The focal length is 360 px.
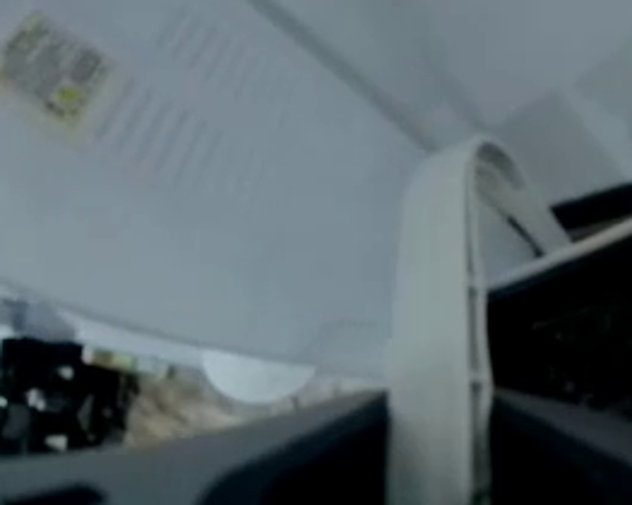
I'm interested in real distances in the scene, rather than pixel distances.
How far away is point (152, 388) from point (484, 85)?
2363mm

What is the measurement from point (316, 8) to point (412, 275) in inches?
11.82

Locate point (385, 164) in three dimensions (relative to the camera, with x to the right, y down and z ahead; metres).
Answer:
(0.072, -0.094, 0.378)

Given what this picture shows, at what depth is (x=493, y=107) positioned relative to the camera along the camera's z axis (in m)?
0.34

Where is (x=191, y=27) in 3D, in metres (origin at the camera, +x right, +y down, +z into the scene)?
(-0.104, -0.165, 0.255)

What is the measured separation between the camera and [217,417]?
134.4cm

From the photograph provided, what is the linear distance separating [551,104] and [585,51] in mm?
78

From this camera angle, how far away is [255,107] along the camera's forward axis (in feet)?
0.95

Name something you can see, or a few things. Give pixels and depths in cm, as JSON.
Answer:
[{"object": "handle", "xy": [438, 328], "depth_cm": 9.4}]

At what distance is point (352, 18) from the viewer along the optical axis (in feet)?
0.97

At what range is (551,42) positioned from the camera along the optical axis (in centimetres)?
24.8

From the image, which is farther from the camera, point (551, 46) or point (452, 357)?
point (551, 46)

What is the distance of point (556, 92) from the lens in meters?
0.30

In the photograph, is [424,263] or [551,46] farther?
[551,46]

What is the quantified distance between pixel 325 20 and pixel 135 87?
180 millimetres

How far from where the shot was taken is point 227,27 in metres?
0.27

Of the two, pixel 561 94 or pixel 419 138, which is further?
pixel 419 138

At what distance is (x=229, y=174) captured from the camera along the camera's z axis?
0.28 m
